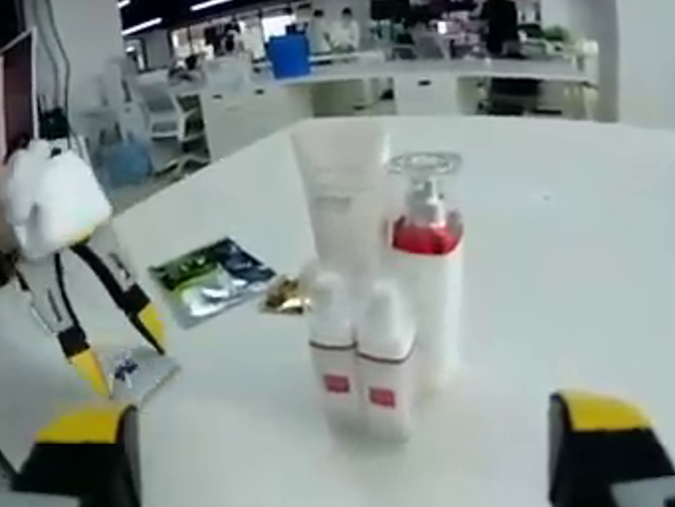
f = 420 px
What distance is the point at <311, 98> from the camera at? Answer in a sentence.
The depth is 2.989 meters.
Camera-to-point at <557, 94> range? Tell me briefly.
About 2.667 meters from the camera.
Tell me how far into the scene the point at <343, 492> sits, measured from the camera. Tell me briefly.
Estimated at 0.221 meters.
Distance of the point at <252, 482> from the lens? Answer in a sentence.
It's roughly 0.232 meters from the lens.
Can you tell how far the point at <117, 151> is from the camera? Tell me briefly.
Somewhere near 3.205 meters.
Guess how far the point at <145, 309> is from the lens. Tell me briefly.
Roughly 0.328 meters from the viewpoint.
